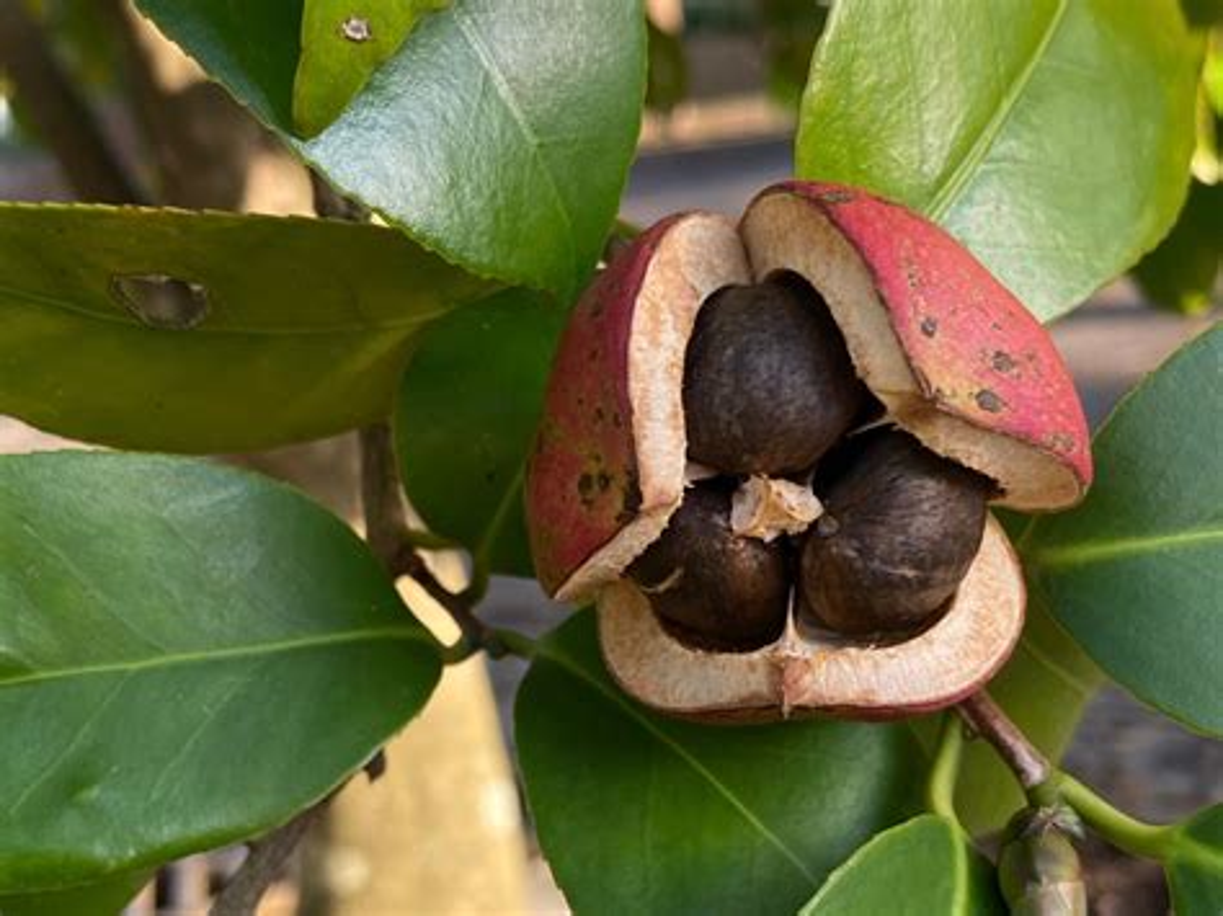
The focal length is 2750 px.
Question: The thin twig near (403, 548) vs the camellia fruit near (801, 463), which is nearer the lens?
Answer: The camellia fruit, by the look of it.

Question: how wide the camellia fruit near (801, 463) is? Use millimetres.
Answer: I'd estimate 45 mm.

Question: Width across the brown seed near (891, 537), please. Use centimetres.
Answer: I'd put it at 1.6 cm.

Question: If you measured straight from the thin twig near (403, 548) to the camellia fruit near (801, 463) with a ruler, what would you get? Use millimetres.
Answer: It comes to 70 mm.

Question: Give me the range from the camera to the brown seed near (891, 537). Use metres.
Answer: The depth is 0.221 m.

